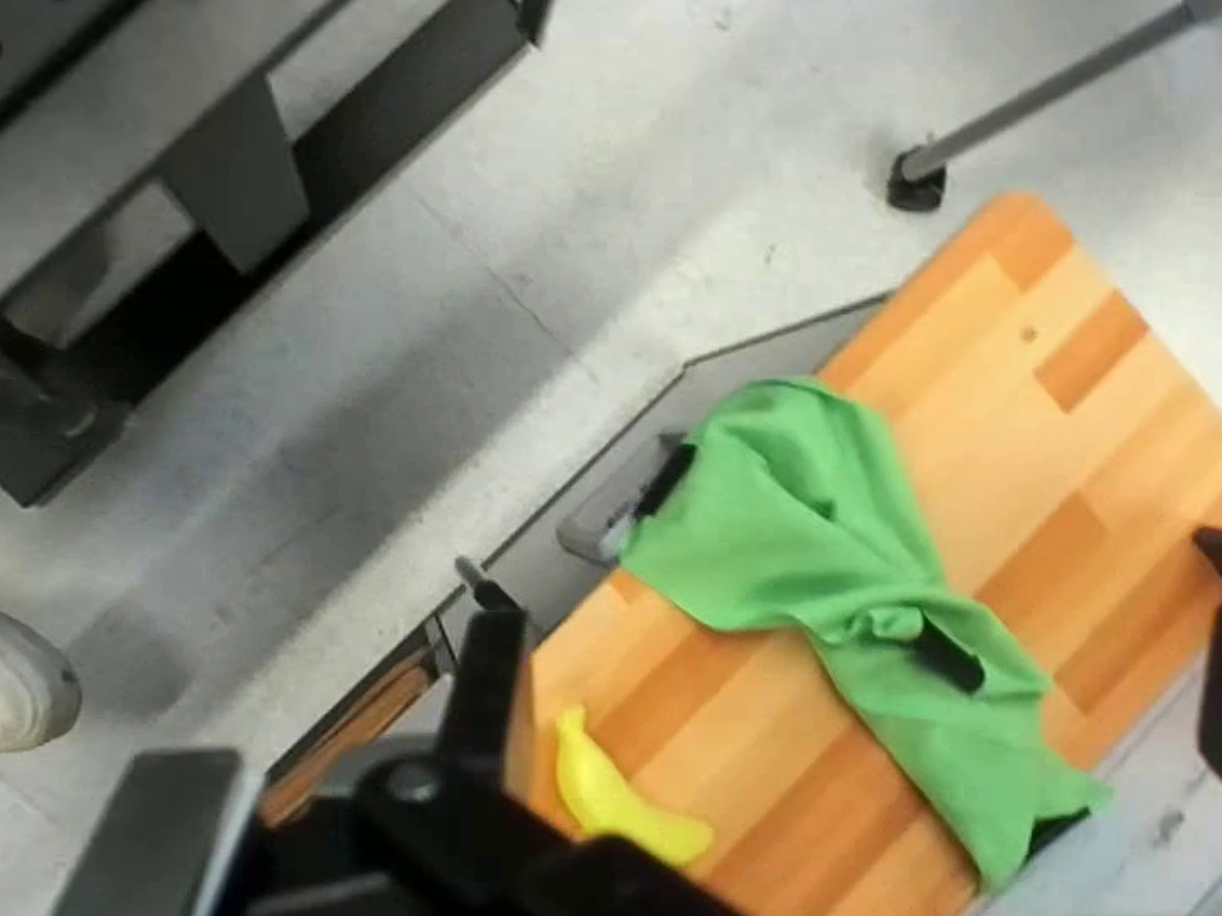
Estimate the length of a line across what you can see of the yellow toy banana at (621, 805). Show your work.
Actual size ≈ 7.9 cm
Edges: (560, 748), (685, 865)
Size in pixels = √((685 − 560)² + (865 − 748)²) = 171 px
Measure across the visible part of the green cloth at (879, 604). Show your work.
Actual size ≈ 26.0 cm
Edges: (690, 436), (1100, 801)
Size in pixels = √((1100 − 690)² + (801 − 436)²) = 549 px
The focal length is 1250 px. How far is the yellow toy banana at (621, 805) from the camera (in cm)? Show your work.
Distance from the camera = focal length × actual size / size in pixels = 1250 × 7.9 / 171 = 57.7 cm
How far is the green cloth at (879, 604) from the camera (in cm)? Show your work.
Distance from the camera = focal length × actual size / size in pixels = 1250 × 26.0 / 549 = 59.2 cm
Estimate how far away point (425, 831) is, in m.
0.104
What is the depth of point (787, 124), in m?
1.185
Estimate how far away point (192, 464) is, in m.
1.084
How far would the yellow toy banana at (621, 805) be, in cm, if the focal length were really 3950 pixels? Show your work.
Distance from the camera = focal length × actual size / size in pixels = 3950 × 7.9 / 171 = 182.5 cm
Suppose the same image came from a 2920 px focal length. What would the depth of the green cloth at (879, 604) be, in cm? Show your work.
Distance from the camera = focal length × actual size / size in pixels = 2920 × 26.0 / 549 = 138.3 cm
